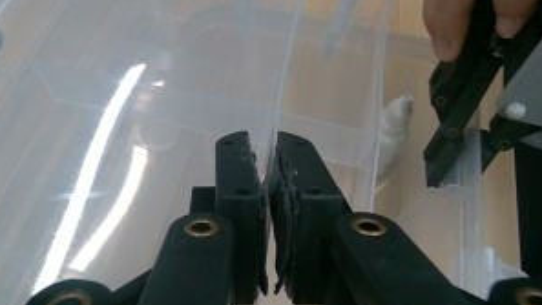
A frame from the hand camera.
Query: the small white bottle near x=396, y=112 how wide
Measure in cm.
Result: Roughly 2.0 centimetres.
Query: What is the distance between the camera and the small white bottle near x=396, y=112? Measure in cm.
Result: Approximately 25.6 centimetres.
